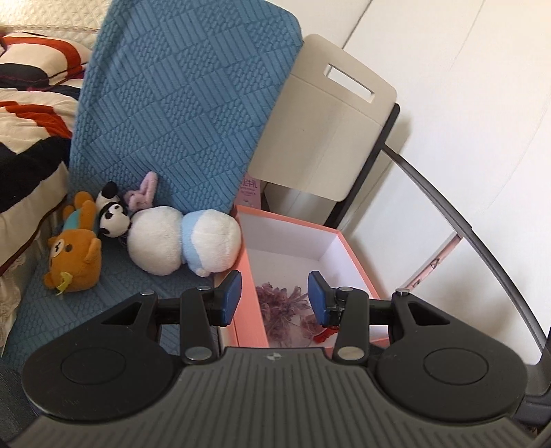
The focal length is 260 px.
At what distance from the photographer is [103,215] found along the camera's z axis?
0.41 meters

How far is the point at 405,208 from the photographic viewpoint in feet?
2.20

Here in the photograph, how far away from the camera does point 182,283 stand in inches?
18.98

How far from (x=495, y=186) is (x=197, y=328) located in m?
0.63

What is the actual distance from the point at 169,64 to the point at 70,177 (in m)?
0.30

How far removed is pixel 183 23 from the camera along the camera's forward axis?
33.5 centimetres

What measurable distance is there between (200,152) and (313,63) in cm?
31.0

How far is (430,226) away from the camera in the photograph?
0.58 m

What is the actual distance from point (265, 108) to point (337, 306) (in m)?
0.43

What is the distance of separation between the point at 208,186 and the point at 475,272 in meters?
0.61

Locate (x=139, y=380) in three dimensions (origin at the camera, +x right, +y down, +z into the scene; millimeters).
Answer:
(-32, 37, 47)

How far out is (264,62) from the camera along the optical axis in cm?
40.8

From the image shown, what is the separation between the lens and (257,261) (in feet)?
2.11

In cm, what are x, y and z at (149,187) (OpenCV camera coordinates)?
(-25.6, -6.8, 47.9)

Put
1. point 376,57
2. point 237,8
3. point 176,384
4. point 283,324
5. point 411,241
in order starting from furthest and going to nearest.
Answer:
point 376,57, point 411,241, point 283,324, point 237,8, point 176,384

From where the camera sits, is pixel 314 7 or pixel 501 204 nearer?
pixel 501 204

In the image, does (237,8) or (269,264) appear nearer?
(237,8)

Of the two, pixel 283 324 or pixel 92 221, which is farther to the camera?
pixel 283 324

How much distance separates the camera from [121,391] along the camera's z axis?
1.67 inches

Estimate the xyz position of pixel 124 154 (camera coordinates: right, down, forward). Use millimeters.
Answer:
(-300, -131, 439)

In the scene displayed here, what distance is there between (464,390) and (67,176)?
643 mm

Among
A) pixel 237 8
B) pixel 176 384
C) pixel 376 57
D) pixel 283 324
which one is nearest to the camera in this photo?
pixel 176 384

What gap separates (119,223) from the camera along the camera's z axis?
1.372 ft
